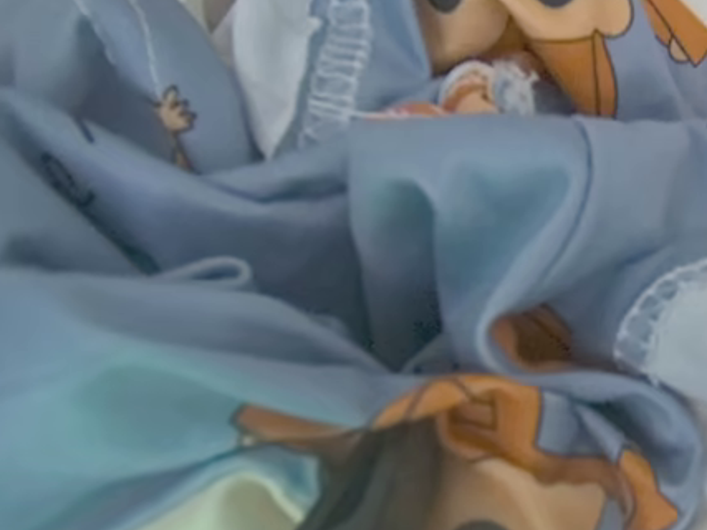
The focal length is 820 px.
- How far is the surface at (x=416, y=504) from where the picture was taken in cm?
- The camera is 8.9 cm from the surface at (x=416, y=504).
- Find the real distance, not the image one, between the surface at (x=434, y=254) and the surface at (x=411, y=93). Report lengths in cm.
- That's roughly 2.9 cm.
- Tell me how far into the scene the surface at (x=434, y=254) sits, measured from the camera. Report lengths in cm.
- Looks like 9.4 cm.
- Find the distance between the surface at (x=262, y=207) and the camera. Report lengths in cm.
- Depth: 10.8 cm.
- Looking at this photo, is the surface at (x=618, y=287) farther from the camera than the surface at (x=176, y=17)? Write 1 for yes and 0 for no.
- 0
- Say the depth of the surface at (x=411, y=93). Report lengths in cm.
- That's 11.3 cm.
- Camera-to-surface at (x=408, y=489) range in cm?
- 8.7 cm, roughly.
